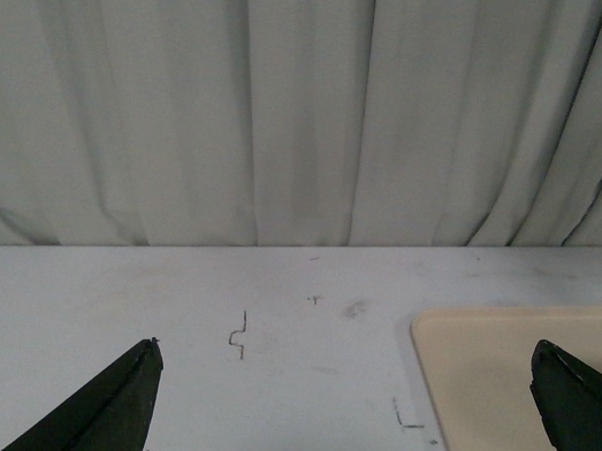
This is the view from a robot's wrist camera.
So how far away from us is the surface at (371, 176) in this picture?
0.528 meters.
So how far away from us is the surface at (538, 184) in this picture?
0.554 meters.
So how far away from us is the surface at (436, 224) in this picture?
0.585 meters.
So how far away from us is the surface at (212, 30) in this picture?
0.437 meters.
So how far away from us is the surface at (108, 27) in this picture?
0.427 meters.
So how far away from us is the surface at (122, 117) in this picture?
0.479 meters.
